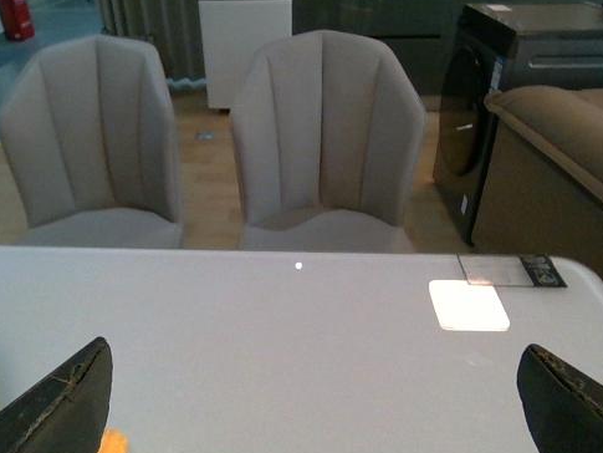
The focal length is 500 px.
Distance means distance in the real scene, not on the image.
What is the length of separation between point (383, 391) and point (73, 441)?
494 millimetres

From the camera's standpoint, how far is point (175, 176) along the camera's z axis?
1254mm

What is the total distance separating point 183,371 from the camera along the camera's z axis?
547 mm

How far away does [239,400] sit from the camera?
51.5 cm

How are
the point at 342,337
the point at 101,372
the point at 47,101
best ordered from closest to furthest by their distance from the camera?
the point at 101,372 → the point at 342,337 → the point at 47,101

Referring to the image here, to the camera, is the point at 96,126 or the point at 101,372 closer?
the point at 101,372

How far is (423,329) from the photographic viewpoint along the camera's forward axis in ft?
2.041

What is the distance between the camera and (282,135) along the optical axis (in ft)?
4.003

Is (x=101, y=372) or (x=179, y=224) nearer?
(x=101, y=372)

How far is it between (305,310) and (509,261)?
31.6 cm

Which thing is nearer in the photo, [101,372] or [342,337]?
[101,372]

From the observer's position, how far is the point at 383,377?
55.2 centimetres

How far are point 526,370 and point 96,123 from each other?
4.195 ft

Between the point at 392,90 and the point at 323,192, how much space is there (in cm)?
31.9

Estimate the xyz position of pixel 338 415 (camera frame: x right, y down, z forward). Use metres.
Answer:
(0.038, 0.195, 0.505)

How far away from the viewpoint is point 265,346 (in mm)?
587

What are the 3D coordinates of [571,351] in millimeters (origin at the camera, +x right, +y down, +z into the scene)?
(321, 149, 598)

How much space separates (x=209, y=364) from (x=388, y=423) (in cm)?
20.8

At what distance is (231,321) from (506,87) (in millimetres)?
1464

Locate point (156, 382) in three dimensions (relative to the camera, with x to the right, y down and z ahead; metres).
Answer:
(-0.160, 0.172, 0.530)

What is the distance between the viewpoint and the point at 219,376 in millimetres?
542

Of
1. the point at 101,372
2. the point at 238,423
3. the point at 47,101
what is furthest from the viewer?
the point at 47,101

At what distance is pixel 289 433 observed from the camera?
0.482m
